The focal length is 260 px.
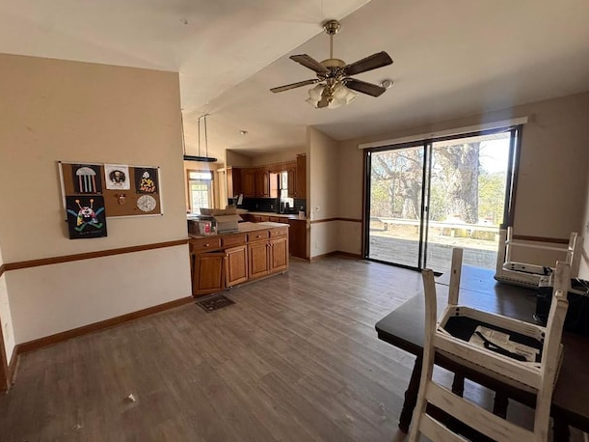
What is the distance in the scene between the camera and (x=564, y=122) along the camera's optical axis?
10.0 feet

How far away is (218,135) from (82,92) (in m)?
3.86

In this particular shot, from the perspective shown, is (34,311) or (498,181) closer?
(34,311)

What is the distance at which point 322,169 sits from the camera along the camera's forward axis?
5186 millimetres

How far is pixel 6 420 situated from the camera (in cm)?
164

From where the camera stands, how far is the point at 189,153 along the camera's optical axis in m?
7.43

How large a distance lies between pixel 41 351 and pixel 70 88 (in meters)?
2.44

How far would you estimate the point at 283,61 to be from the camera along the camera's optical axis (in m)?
2.96

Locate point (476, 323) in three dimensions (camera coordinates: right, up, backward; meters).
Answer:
(0.86, -0.49, -1.21)

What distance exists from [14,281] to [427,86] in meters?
4.77

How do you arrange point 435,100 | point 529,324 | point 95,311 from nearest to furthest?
point 529,324
point 95,311
point 435,100

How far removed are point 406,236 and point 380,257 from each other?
657mm

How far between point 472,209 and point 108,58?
4998 millimetres

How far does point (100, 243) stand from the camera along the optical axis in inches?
103

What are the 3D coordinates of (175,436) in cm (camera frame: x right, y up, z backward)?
(-71, -129, -153)

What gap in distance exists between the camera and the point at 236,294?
3.58 meters

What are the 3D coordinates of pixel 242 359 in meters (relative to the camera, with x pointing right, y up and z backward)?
(-0.45, -1.20, -2.22)

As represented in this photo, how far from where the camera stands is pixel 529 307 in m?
1.50

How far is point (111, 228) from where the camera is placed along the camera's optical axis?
8.74ft

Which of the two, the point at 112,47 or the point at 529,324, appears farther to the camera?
the point at 112,47

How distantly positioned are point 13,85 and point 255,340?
3.07 meters

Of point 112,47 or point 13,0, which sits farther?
point 112,47

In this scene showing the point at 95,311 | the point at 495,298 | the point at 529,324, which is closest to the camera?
the point at 529,324
